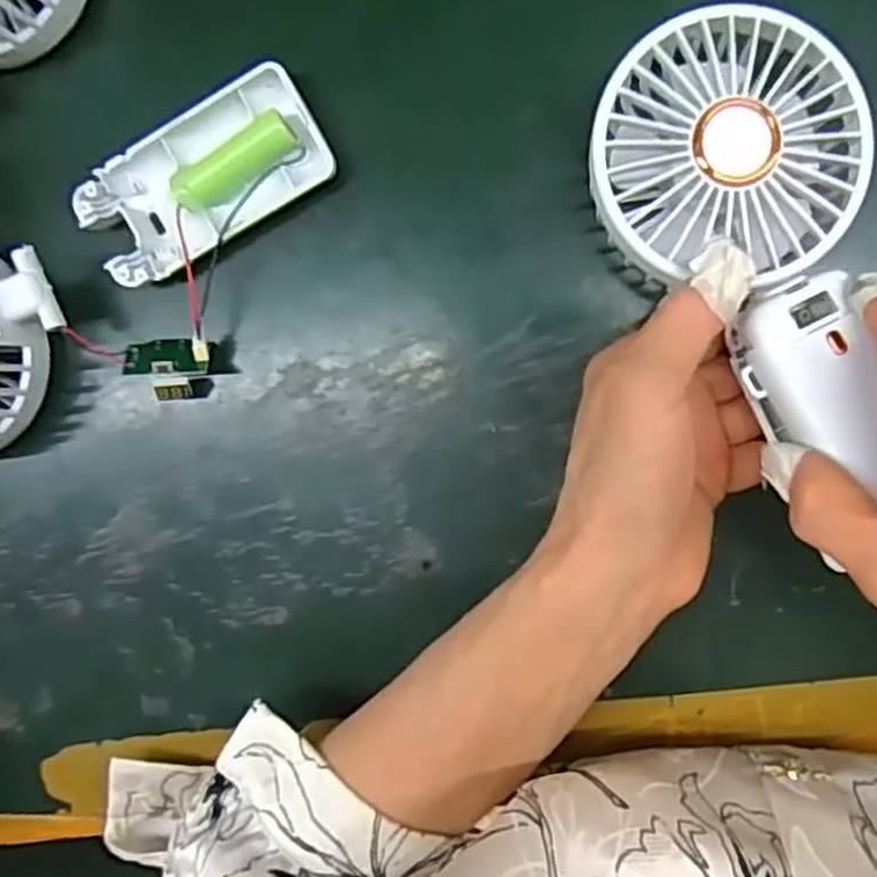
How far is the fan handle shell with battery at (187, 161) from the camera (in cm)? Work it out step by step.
Edges: (79, 226), (300, 92)
Actual size ~ 9.6 cm
Size in pixels = sqrt((300 - 79)**2 + (226 - 92)**2) = 258 px
Focal length ~ 800 px
Depth = focal length * actual size / size in pixels = 800 * 9.6 / 258 = 29.8 cm
